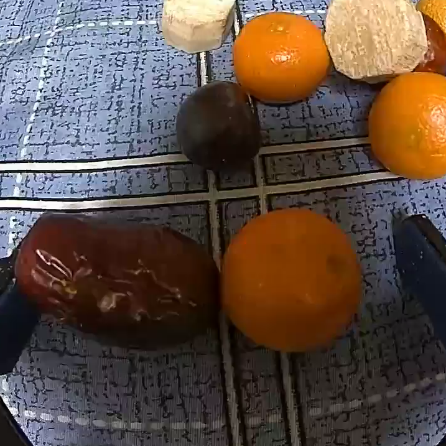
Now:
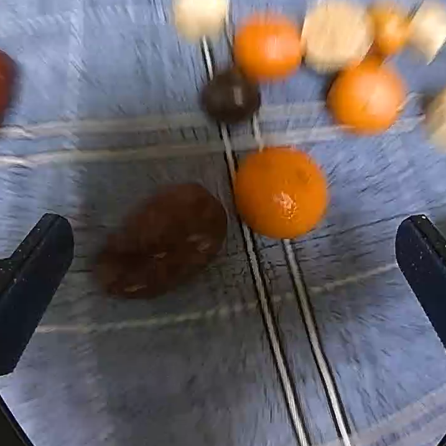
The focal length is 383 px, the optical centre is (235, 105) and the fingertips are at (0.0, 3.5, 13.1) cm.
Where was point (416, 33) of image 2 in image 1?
out of view
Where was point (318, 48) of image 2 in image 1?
[346, 54]
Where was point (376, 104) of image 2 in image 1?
[432, 134]
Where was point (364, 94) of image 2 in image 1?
[415, 118]
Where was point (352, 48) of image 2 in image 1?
[395, 54]
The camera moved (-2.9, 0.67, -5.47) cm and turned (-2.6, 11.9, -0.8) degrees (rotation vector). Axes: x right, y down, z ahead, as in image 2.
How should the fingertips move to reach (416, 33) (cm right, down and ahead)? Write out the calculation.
Same point in image 1: out of view, so can't triangulate
Depth ≈ 21.5 cm
Right of the camera ≈ 11.2 cm
Down from the camera ≈ -4.5 cm
Offset = (right, down, depth) − fingertips = (11.2, -4.5, 21.5) − (0.0, 3.5, 13.1) = (11.2, -8.0, 8.4) cm
Between the fingers? no
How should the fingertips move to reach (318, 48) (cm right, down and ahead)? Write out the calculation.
Same point in image 1: (346, 54)
Lens distortion: small
With the camera's turn undone = (346, 54) rotated by (2.6, -11.9, 0.8) degrees = (265, 39)
Shift in x = 265 − 318 = -53 px
Pixels from centre = 265 − 235 = 30 px
Depth = (focal length × move right − pixels from centre × move ahead) ÷ shift = (383 × (-2.9) − 30 × (-5.47)) ÷ (-53) = (-1110.7 − (-164.1)) ÷ (-53) = -946.6 ÷ (-53) = 17.9 cm
Right of the camera = (x − centre x) × depth ÷ focal length = (318 − 235) × 17.9 ÷ 383 = 3.9 cm
Down from the camera = (y − centre y) × depth ÷ focal length = (48 − 105) × 17.9 ÷ 383 = -2.7 cm
Offset = (right, down, depth) − fingertips = (3.9, -2.7, 17.9) − (0.0, 3.5, 13.1) = (3.9, -6.2, 4.8) cm
Between the fingers? no
